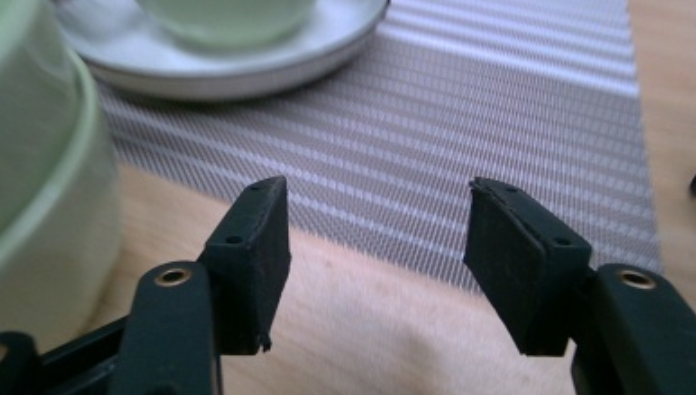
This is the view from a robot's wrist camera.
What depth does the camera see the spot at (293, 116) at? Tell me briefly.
Depth: 191 mm.
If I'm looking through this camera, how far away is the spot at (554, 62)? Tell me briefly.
The spot at (554, 62) sits about 232 mm away.
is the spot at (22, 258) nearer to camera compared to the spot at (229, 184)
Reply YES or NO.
YES
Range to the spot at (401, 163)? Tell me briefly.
It's about 174 mm away.
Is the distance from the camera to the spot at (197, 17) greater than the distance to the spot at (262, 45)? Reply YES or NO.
NO
